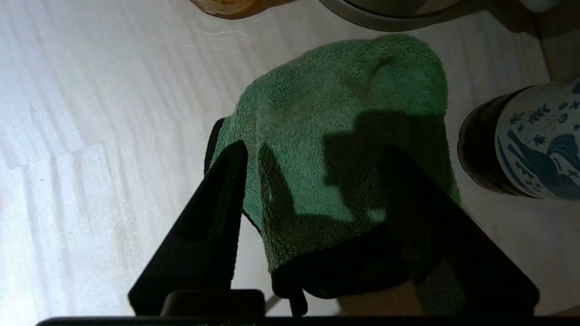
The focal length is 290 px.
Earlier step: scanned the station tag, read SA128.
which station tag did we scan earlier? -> The station tag scanned earlier was SA128.
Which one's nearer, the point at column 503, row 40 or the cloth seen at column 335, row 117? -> The cloth seen at column 335, row 117.
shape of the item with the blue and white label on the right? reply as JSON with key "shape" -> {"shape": "cylindrical"}
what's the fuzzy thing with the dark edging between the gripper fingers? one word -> Cloth
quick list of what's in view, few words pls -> cloth, bottle with label, gripper fingers, partial round objects at top
